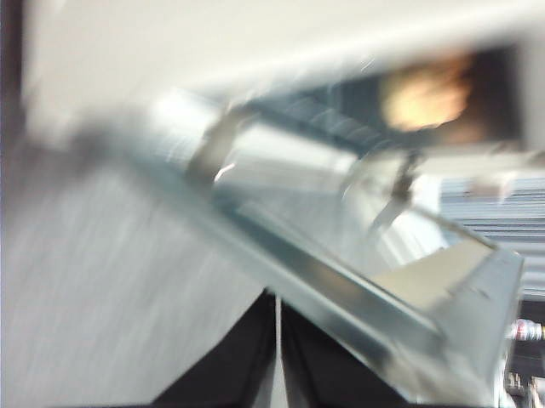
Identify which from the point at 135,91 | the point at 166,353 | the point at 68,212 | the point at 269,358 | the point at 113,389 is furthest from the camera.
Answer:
the point at 166,353

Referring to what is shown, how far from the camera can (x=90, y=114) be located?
0.137 metres

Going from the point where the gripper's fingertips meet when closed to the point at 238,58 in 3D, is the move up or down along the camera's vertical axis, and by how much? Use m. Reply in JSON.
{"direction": "up", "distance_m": 0.067}

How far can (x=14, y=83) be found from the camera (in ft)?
0.541

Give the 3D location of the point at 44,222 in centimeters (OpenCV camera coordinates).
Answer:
(-10.7, 0.8, 17.7)

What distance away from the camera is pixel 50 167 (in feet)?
0.585

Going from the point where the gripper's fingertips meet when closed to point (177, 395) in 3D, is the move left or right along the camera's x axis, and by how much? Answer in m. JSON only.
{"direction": "left", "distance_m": 0.019}

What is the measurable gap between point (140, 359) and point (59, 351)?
4.9cm

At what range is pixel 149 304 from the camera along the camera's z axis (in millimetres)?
226

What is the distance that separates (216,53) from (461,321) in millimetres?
103

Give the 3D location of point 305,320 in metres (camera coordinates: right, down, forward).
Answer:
(0.006, 0.028, 0.094)

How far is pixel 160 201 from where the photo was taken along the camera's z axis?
0.760ft

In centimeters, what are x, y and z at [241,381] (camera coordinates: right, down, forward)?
(-0.7, 3.3, 7.2)

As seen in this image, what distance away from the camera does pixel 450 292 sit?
0.447ft

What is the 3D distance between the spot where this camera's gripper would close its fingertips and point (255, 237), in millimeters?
21

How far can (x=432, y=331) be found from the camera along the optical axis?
101 mm

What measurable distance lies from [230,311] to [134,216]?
0.359ft

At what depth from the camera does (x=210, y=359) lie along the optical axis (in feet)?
0.260

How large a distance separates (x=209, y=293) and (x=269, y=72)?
0.199 m

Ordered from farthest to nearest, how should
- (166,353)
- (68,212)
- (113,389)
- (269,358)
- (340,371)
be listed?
(166,353), (113,389), (68,212), (269,358), (340,371)

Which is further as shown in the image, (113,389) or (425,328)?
(113,389)

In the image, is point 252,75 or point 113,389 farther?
point 113,389

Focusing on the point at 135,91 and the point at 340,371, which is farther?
the point at 135,91

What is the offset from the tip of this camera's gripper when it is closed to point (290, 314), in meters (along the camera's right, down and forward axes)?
(0.002, -0.002, -0.025)

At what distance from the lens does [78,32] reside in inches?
4.97

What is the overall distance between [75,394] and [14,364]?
0.037m

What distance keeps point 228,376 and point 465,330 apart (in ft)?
0.241
